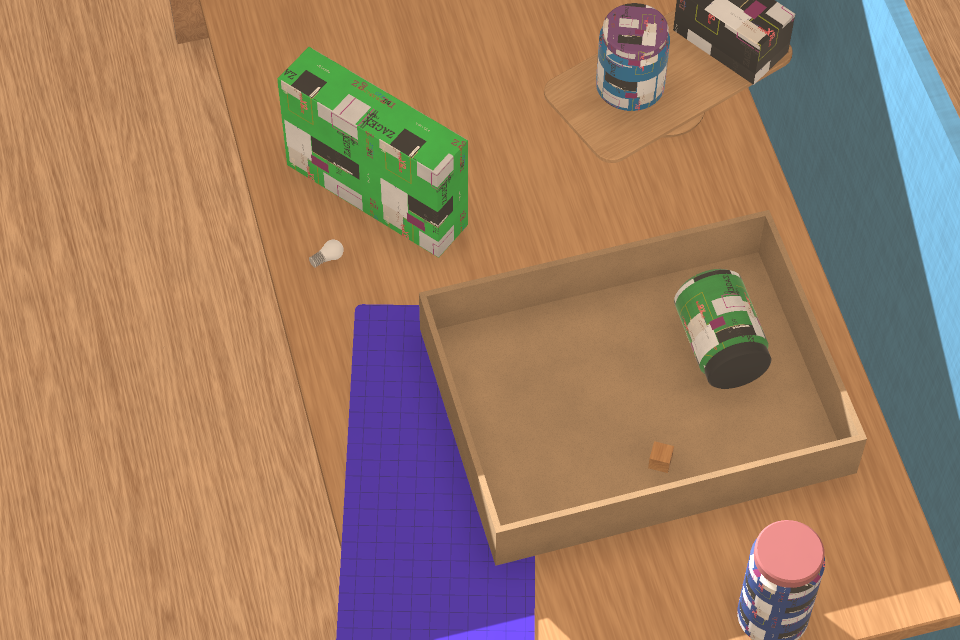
The camera sees the spot at (x=584, y=635) at a depth of 2.35 meters.
The camera sees the block near (x=661, y=457) at a depth of 2.43 meters.
The camera sees the spot at (x=927, y=314) at a depth of 2.45 meters.
